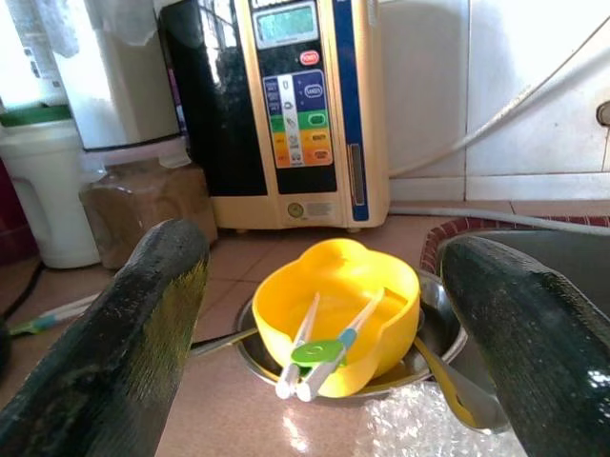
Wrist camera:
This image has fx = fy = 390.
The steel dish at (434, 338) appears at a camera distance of 10.1 inches.
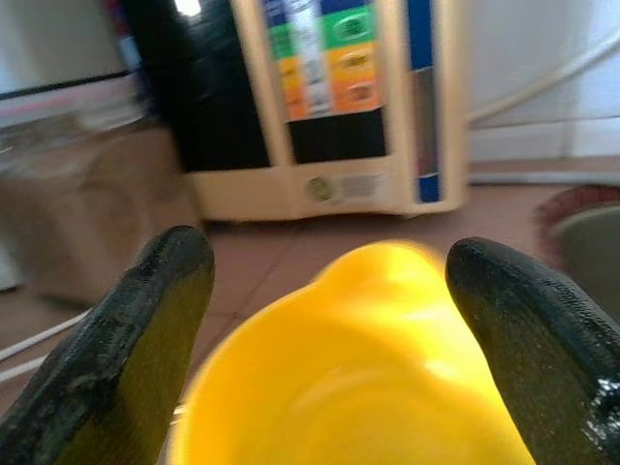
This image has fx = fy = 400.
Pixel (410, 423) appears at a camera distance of 5.5 inches.
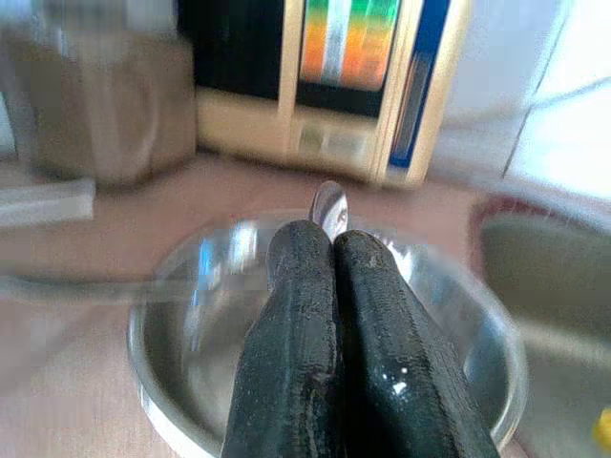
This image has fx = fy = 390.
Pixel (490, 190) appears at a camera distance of 16.0 inches.
